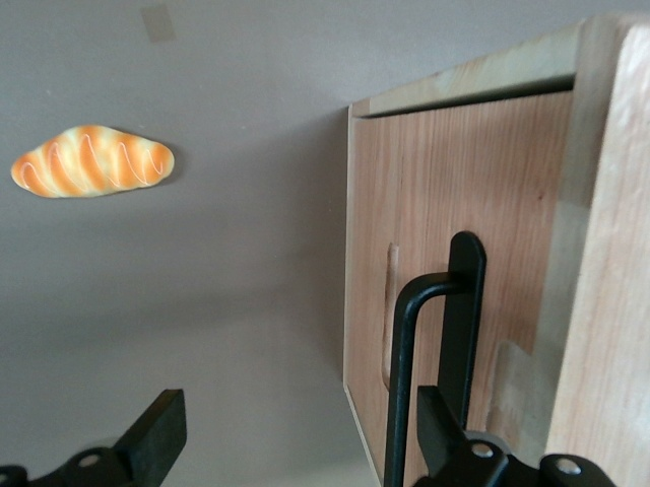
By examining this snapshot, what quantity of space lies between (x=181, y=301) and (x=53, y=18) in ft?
0.940

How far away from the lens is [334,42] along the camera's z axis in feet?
1.291

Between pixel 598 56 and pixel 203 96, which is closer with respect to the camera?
pixel 598 56

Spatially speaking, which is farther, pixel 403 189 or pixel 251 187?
pixel 251 187

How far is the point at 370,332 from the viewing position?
373mm

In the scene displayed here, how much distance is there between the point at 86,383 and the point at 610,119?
514 mm

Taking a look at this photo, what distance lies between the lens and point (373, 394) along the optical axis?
367mm

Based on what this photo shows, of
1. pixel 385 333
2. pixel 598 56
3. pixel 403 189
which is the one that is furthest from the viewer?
pixel 385 333

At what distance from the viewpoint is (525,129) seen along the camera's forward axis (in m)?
0.142

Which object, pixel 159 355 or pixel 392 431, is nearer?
pixel 392 431

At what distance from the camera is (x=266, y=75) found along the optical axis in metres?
0.391

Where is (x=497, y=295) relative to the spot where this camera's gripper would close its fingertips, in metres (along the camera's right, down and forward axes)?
(0.084, -0.033, 0.003)

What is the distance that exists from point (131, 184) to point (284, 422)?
1.098 ft

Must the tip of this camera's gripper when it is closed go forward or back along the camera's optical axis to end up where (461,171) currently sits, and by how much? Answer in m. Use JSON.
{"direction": "forward", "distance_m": 0.028}

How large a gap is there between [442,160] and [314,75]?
0.240m

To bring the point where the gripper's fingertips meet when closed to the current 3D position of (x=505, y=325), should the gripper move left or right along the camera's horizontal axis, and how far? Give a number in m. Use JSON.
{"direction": "right", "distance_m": 0.085}

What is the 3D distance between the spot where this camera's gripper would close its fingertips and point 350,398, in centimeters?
32.4

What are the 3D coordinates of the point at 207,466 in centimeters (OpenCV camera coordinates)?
(-15.2, 27.4, 49.5)

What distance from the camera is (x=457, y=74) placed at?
0.183 metres

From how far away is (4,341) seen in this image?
0.411m

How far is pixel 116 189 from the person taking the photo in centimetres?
37.1

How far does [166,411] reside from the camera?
0.130m

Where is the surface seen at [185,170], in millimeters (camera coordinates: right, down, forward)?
(-145, -80, 400)

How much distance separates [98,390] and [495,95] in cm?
48.6

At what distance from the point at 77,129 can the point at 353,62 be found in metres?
0.270

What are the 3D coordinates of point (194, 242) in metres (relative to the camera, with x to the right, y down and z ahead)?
(-0.143, -0.007, 0.419)

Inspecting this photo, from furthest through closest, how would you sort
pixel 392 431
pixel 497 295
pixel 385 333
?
1. pixel 385 333
2. pixel 392 431
3. pixel 497 295
